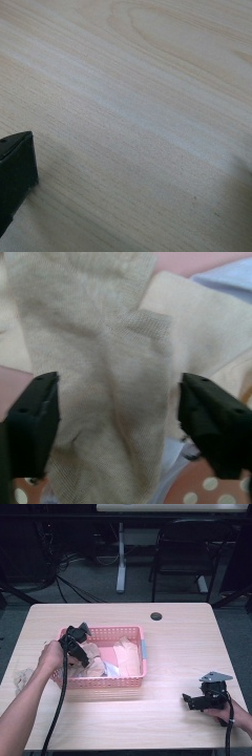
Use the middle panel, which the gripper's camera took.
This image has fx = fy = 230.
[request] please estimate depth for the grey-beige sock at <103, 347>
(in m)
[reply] Depth: 0.115 metres.
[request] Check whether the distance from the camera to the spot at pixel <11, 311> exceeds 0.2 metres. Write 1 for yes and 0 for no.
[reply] 0
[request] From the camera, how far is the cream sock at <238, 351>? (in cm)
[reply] That's 12.0 centimetres.
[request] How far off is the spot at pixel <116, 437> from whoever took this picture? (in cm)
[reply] Approximately 12.7 centimetres.
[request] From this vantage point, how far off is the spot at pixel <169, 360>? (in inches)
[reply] Maybe 4.7 inches.
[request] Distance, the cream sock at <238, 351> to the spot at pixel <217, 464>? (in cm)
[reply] Estimated: 6.4 centimetres.
